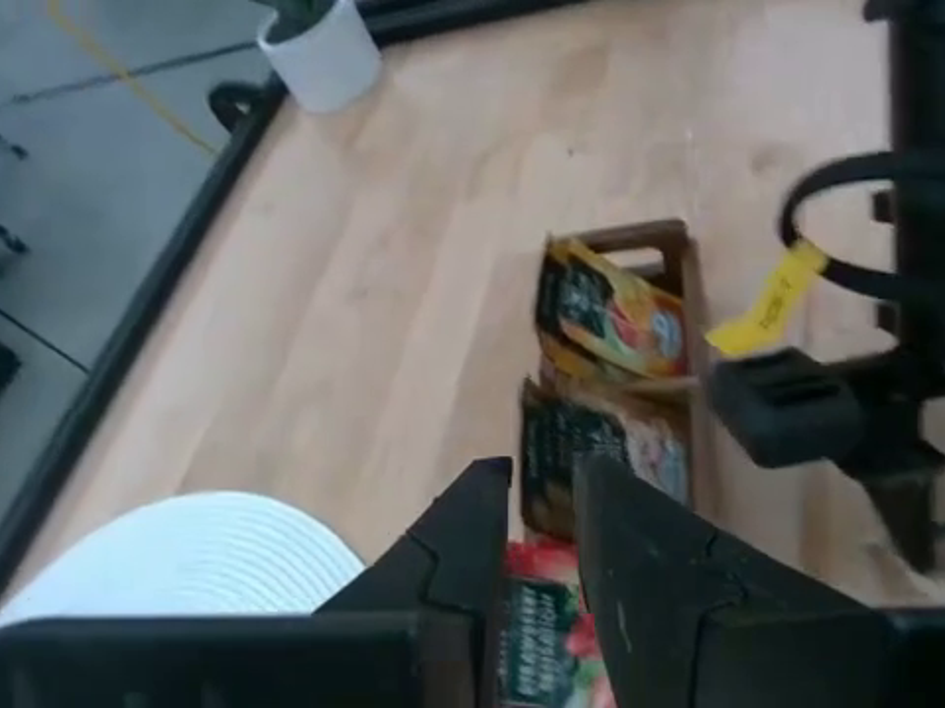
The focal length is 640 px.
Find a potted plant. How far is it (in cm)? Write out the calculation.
Location: (317, 46)
Opposite edges: (266, 56), (378, 56)
Apparent span = 378 - 266 = 112 px
Real span: about 10.3 cm
Distance = focal length * real span / apparent span = 640 * 10.3 / 112 = 58.9 cm
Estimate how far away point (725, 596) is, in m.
0.06
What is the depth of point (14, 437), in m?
2.04
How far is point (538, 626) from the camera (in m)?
0.22
